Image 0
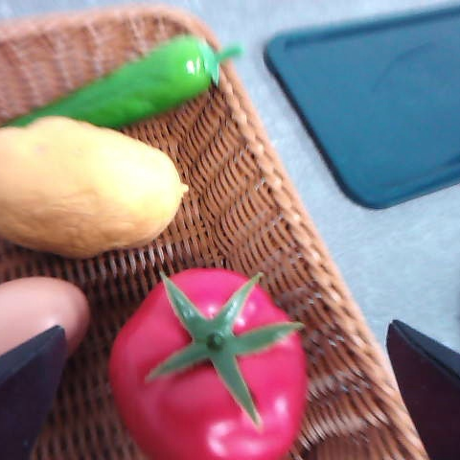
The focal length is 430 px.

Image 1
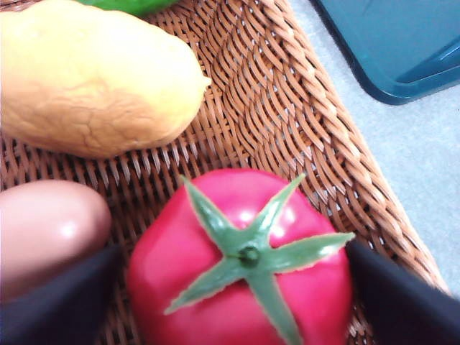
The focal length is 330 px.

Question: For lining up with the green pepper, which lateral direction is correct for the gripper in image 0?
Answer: Left

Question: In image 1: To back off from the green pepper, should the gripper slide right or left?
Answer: Right

